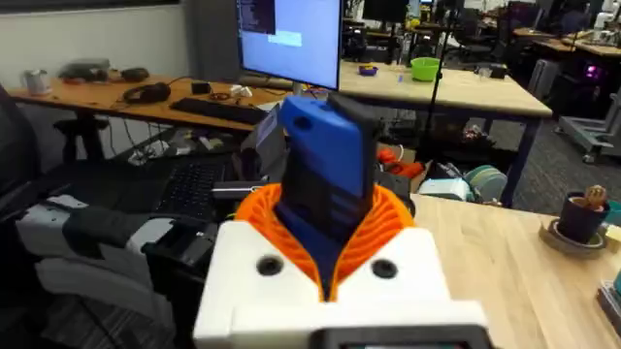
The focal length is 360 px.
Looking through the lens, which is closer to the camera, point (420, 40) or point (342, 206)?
point (342, 206)

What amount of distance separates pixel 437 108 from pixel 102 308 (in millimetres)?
2026

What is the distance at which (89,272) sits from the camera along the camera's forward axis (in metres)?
0.42

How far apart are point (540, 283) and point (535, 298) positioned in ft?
0.16

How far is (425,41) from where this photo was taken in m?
3.52

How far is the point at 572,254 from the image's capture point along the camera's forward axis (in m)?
0.72

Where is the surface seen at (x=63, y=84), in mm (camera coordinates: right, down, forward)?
(-1319, -447, 1861)

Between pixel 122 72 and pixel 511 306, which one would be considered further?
pixel 122 72

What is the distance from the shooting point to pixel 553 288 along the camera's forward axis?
0.64 m

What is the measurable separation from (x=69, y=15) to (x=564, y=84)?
193.81 inches

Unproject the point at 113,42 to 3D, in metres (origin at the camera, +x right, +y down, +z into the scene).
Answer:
(-1.339, -0.850, 2.355)

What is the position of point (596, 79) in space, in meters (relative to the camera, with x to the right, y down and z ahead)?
(3.238, -1.033, 4.068)

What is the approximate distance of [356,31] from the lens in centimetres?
304.2

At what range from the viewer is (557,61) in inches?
185.19

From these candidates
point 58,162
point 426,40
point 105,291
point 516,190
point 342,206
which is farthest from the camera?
point 426,40

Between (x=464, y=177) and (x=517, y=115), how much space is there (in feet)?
4.03

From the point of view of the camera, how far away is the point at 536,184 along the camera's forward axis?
2788mm

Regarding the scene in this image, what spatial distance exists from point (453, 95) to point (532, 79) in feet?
10.59

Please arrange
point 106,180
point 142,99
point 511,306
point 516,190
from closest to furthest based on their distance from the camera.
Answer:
point 511,306 < point 106,180 < point 142,99 < point 516,190

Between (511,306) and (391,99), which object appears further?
(391,99)

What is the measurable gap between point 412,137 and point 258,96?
1.40m

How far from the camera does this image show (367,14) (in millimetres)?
4834

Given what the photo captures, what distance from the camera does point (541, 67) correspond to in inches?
175.93
